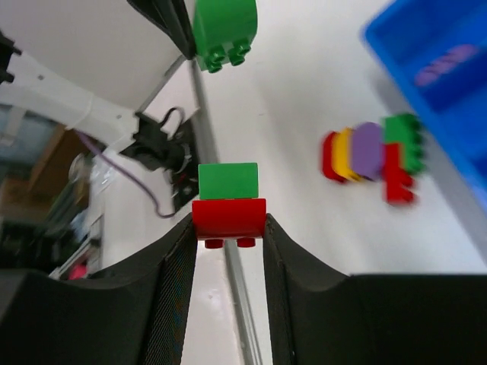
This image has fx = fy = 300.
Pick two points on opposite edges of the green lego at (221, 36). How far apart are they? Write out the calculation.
Real size ≈ 3.5 cm
Edge pixels: (194, 36), (254, 36)
Size in the image = 254 - 194 = 60 px
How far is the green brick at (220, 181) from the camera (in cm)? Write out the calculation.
Real size ≈ 3.0 cm
Edge pixels: (198, 182), (257, 180)
Size in the image = √((257 - 198)² + (182 - 180)²) = 59 px
Distance = focal length · real size / size in the image = 300 · 3.0 / 59 = 15.3 cm
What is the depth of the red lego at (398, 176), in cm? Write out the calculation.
Real size ≈ 6.5 cm
Edge pixels: (396, 143), (400, 204)
Size in the image = √((400 - 396)² + (204 - 143)²) = 61 px
Distance = focal length · real size / size in the image = 300 · 6.5 / 61 = 32.0 cm
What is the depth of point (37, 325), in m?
0.037
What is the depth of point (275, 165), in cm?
47.0
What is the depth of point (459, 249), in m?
0.277
